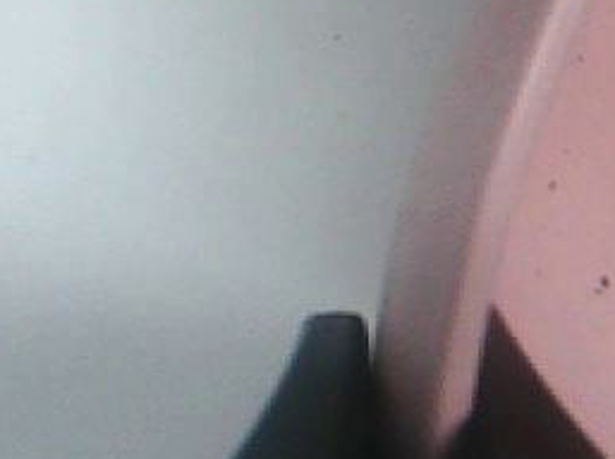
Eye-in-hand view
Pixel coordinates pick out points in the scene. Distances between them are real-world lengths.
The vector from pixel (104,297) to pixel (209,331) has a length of 25 millimetres.
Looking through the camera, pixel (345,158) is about 254 millimetres away.
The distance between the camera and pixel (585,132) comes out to 133 millimetres.
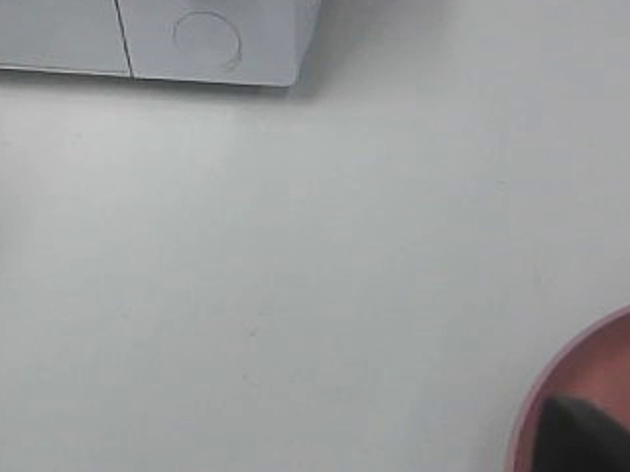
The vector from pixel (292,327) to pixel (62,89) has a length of 217 millimetres.
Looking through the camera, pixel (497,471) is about 390 millimetres away.
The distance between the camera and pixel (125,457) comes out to 397 millimetres.
